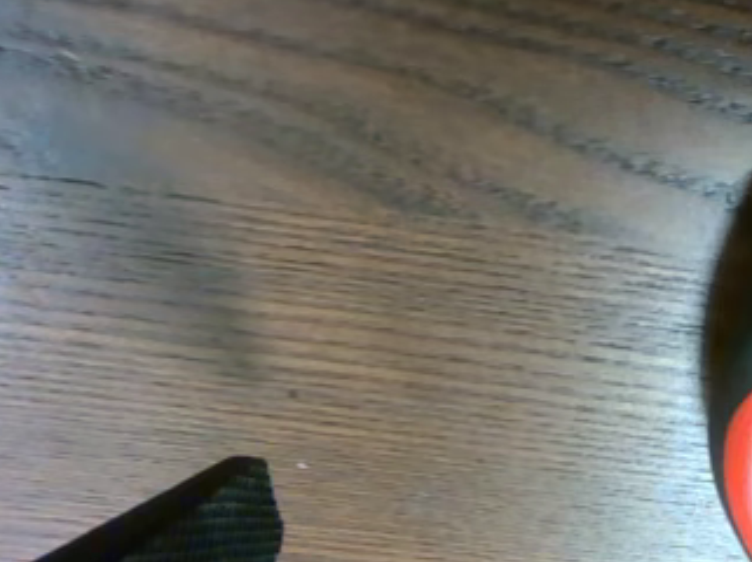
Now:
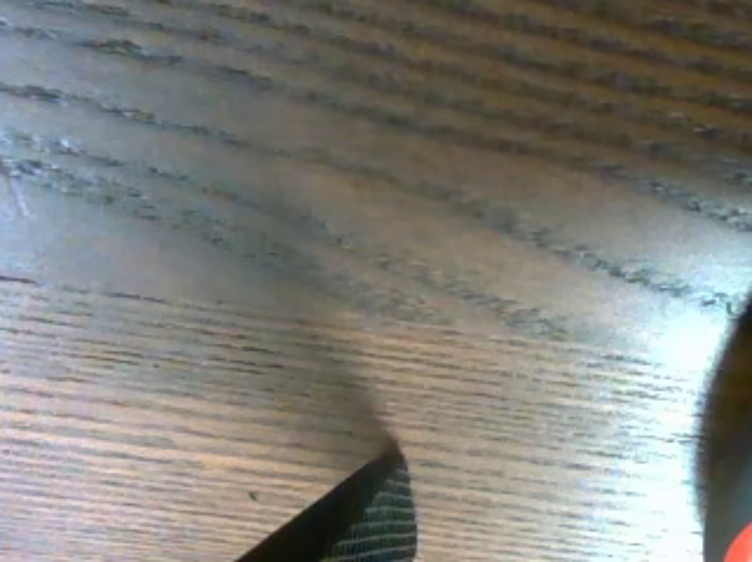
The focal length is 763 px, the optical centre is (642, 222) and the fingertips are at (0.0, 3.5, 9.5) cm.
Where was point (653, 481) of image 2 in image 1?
[661, 373]
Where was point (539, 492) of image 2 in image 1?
[557, 386]
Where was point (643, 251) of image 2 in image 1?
[650, 144]
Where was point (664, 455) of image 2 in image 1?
[670, 346]
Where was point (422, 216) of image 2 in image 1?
[453, 113]
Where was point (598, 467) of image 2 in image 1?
[610, 359]
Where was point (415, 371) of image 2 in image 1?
[444, 265]
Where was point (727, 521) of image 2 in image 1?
[729, 398]
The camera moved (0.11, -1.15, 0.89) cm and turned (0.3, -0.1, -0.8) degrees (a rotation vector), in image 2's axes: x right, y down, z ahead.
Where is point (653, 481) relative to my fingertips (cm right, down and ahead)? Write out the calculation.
Match in image 1: (661, 373)
Lens distortion: small
Without the rotation = (661, 373) rotated by (-0.3, 0.1, 0.8) degrees = (660, 377)
Parallax in y = 377 - 481 = -104 px
Pixels from centre = 377 - 222 = 155 px
Depth = (focal length * move down - pixels from centre * move ahead) / parallax = (763 * (-1.15) - 155 * 0.89) / (-104) = (-877.45 - 137.95) / (-104) = -1015.4 / (-104) = 9.8 cm
Right of the camera = (x - centre x) * depth / focal length = (653 - 642) * 9.8 / 763 = 0.1 cm
Down from the camera = (y - centre y) * depth / focal length = (481 - 222) * 9.8 / 763 = 3.3 cm
Offset = (right, down, depth) - fingertips = (0.1, 3.3, 9.8) - (0.0, 3.5, 9.5) = (0.1, -0.2, 0.3) cm
Between the fingers? yes
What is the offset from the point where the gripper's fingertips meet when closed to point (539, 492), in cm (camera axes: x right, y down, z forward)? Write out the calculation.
Match in image 1: (557, 386)
Lens distortion: small
Without the rotation = (557, 386) rotated by (-0.3, 0.1, 0.8) degrees = (556, 389)
Parallax in y = 389 - 492 = -103 px
Pixels from centre = 389 - 222 = 167 px
Depth = (focal length * move down - pixels from centre * move ahead) / parallax = (763 * (-1.15) - 167 * 0.89) / (-103) = (-877.45 - 148.63) / (-103) = -1026.08 / (-103) = 10.0 cm
Right of the camera = (x - centre x) * depth / focal length = (539 - 642) * 10.0 / 763 = -1.3 cm
Down from the camera = (y - centre y) * depth / focal length = (492 - 222) * 10.0 / 763 = 3.5 cm
Offset = (right, down, depth) - fingertips = (-1.3, 3.5, 10.0) - (0.0, 3.5, 9.5) = (-1.3, 0.0, 0.5) cm
Between the fingers? yes
